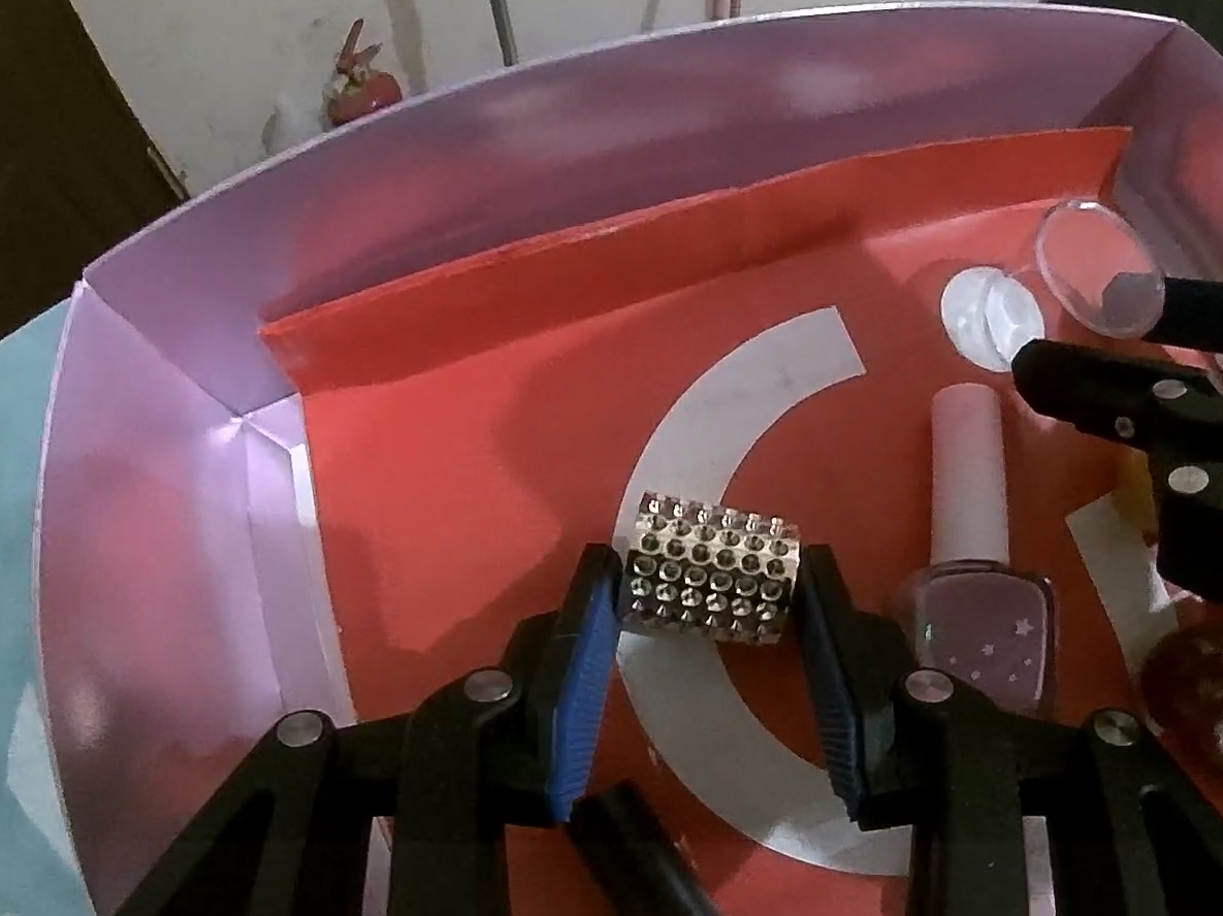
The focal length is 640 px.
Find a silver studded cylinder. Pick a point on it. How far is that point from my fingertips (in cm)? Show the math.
Where the fingertips would meet: at (701, 569), depth ≈ 13.1 cm
Silver studded cylinder: at (711, 570), depth ≈ 10.6 cm
Ahead = object depth - fingertip depth = 10.6 - 13.1 = -2.5 cm
Right of the fingertips ≈ 0.2 cm
Down from the fingertips ≈ -0.6 cm
Straight-line distance = sqrt(ahead^2 + right^2 + down^2) = sqrt((-2.5)^2 + 0.2^2 + (-0.6)^2) = 2.6 cm
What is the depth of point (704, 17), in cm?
97.2
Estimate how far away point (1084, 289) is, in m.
0.13
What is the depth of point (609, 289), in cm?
14.8
